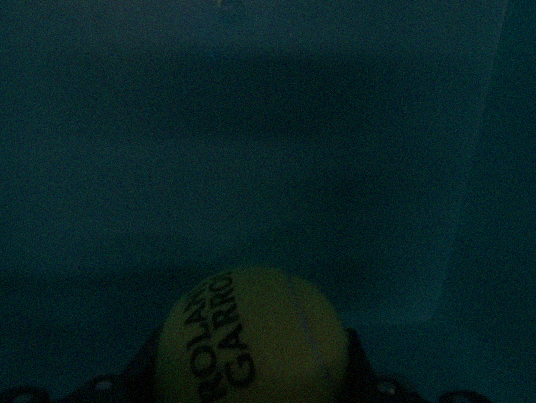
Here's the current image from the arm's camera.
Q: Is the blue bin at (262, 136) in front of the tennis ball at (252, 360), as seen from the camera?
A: nope
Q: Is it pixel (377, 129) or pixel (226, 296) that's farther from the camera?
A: pixel (377, 129)
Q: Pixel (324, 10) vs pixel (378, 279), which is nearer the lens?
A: pixel (324, 10)
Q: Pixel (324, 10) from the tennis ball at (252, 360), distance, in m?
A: 0.130 m
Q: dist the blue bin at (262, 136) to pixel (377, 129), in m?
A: 0.051 m
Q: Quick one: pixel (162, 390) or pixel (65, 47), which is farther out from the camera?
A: pixel (65, 47)
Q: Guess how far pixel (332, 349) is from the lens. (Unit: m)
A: 0.119 m
